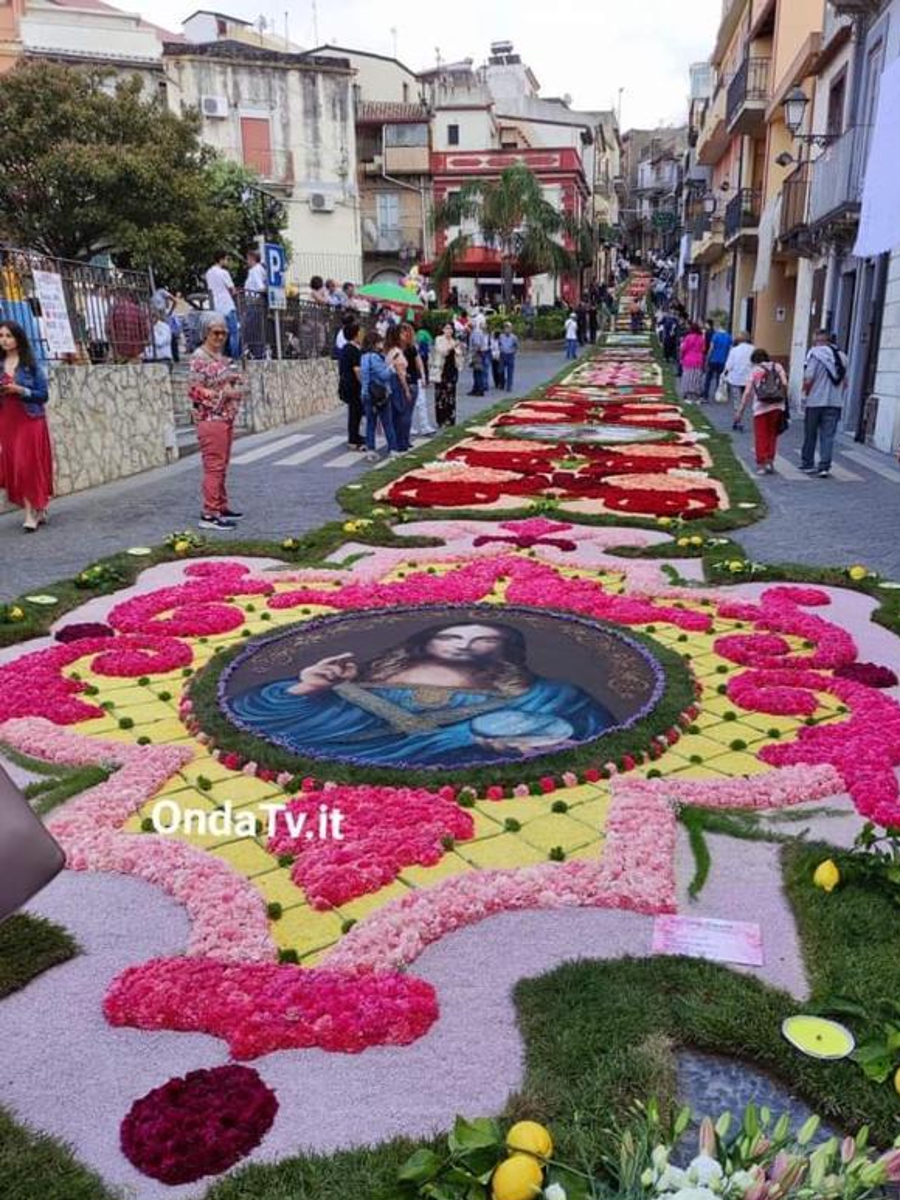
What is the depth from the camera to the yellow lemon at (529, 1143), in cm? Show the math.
Opposite edges: (505, 1141), (553, 1141)
Actual size across the line of sight ~ 11.3 cm
Size in pixels = 553 - 505 = 48 px
Focal length ~ 1040 px
Distance = focal length * actual size / size in pixels = 1040 * 11.3 / 48 = 244.8 cm
